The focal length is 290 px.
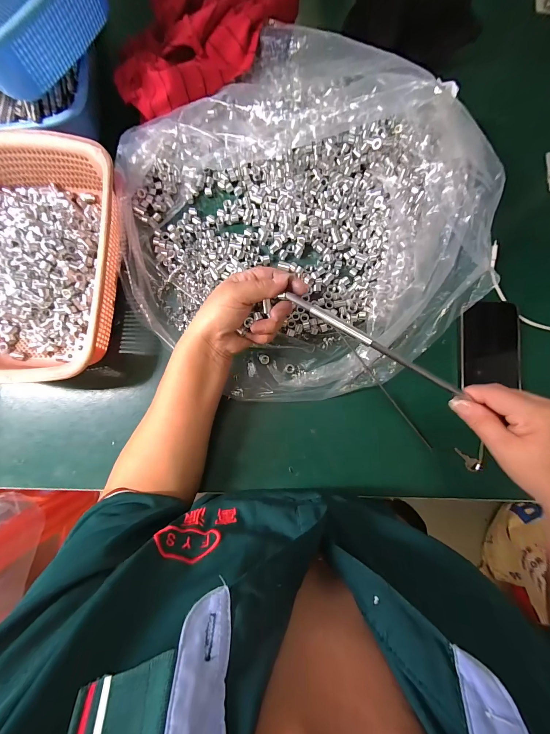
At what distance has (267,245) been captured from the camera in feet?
1.341

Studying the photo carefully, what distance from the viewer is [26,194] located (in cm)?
39.7

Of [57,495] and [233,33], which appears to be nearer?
[233,33]

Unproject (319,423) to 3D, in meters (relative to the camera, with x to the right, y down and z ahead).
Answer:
(0.060, 0.076, 0.390)

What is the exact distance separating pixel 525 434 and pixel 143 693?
0.313 metres

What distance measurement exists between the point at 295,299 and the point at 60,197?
0.359 m

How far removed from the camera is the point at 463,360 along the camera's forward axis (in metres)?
0.390

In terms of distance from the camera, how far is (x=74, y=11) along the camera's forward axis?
0.314m

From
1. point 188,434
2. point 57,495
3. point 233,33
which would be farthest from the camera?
point 57,495

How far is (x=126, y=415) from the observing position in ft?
1.266

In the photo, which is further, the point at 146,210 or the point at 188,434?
the point at 146,210

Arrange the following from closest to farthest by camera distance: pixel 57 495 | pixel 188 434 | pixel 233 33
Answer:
pixel 188 434 < pixel 233 33 < pixel 57 495

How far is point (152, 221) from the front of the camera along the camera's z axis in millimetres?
408

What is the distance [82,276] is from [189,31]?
1.063 feet

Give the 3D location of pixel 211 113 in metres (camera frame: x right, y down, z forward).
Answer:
(-0.083, -0.333, 0.381)

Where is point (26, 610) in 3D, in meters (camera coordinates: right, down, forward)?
(-0.139, 0.137, 0.163)

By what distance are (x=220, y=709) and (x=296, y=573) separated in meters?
0.076

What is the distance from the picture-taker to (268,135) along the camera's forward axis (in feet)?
1.313

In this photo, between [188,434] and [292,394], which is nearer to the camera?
[188,434]

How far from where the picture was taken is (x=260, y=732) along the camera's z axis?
0.404 ft

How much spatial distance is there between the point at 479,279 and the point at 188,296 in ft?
1.235

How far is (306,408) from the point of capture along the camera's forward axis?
0.392 metres

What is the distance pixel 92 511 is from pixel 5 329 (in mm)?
280
